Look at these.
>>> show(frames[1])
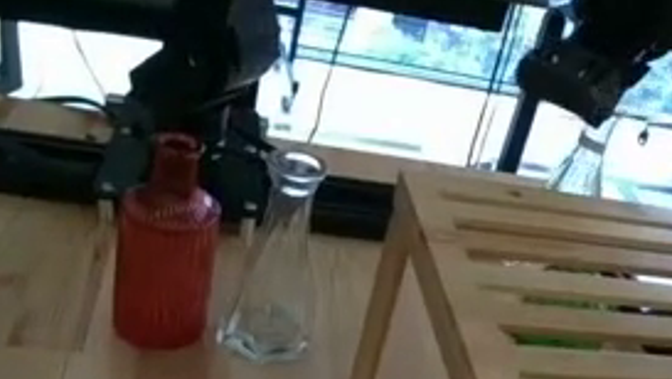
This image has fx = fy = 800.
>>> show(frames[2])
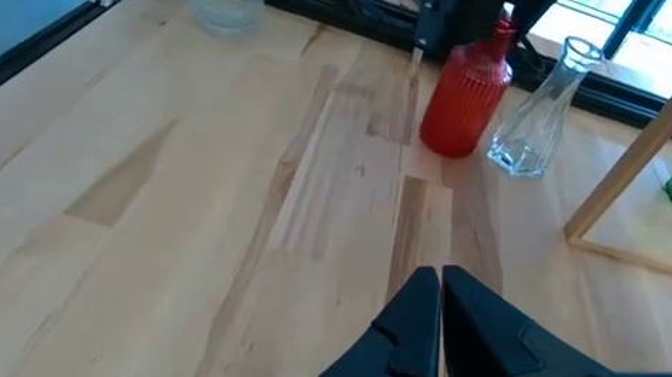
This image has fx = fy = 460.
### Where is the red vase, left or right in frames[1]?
Left.

